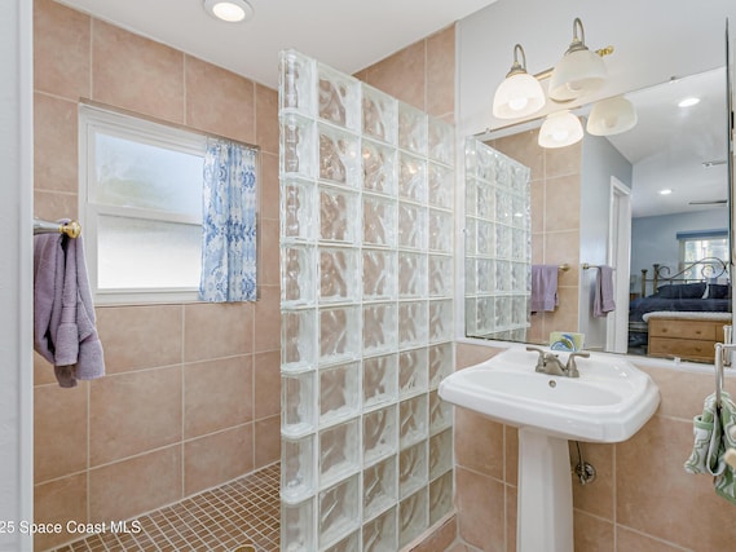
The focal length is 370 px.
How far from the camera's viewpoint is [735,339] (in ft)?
3.68

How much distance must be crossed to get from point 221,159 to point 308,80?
1.22 meters

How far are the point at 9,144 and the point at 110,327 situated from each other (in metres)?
1.60

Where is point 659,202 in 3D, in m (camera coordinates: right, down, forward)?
(1.02, -0.26, 1.28)

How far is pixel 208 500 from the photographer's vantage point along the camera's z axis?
2062 mm

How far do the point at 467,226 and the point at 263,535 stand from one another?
1753mm

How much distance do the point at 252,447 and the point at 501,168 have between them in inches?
84.7

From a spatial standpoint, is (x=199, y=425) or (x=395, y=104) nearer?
(x=395, y=104)

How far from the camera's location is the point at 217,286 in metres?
2.20

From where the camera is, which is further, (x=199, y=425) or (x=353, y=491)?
(x=199, y=425)

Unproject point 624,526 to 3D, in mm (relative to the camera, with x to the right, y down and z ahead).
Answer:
(910, 890, 1296)

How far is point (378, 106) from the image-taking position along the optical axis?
4.77 feet

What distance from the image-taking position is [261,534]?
1795mm

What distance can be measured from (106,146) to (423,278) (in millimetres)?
1696

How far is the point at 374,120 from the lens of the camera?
144 centimetres

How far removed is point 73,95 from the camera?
68.9 inches

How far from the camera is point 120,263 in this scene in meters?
1.97

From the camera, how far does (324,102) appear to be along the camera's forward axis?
1.26m

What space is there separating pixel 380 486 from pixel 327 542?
29cm

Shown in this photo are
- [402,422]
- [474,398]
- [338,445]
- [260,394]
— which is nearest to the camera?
[474,398]

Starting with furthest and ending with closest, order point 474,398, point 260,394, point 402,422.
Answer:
point 260,394, point 402,422, point 474,398

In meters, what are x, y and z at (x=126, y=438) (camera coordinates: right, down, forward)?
(-1.19, 0.80, 1.89)

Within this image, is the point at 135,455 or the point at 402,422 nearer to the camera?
the point at 402,422
